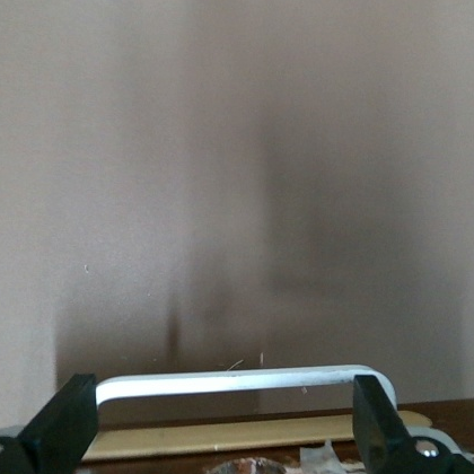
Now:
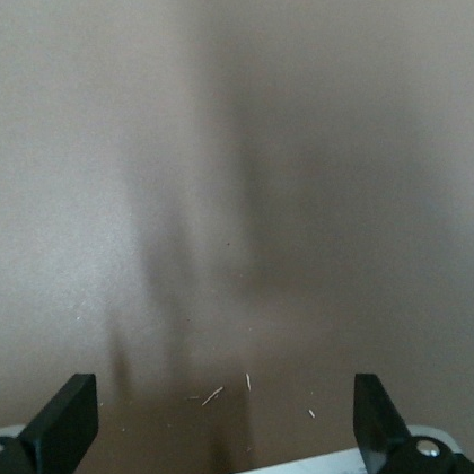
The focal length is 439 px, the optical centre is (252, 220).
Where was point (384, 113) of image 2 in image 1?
[376, 174]
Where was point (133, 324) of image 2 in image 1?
[186, 303]
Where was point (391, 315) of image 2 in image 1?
[370, 318]
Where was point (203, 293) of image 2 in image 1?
[238, 287]
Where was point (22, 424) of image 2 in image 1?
[99, 367]
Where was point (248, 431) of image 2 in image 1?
[259, 393]
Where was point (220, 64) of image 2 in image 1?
[267, 130]
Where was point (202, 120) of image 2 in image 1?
[250, 166]
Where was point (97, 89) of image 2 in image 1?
[182, 138]
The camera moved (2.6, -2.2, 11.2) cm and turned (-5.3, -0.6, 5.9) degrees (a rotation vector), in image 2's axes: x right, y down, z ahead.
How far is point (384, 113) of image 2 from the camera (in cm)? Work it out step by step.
Match in image 1: (376, 174)
Lens distortion: small
With the camera's turn undone = (376, 174) rotated by (5.3, 0.6, -5.9) degrees = (375, 119)
Parallax in x = 375 - 384 = -9 px, too small to triangulate
Estimated depth ≈ 28.0 cm
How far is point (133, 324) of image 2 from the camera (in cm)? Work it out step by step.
Match in image 1: (186, 303)
Lens distortion: small
With the camera's turn undone = (186, 303) rotated by (5.3, 0.6, -5.9) degrees = (198, 268)
Parallax in x = 198 - 133 = 65 px
Pixels from centre = 198 - 252 = -54 px
Depth = (focal length · move right - pixels from centre · move ahead) / parallax = (439 · 2.6 - (-54) · 11.2) / 65 = (1141.4 - (-604.8)) / 65 = 1746.2 / 65 = 26.9 cm
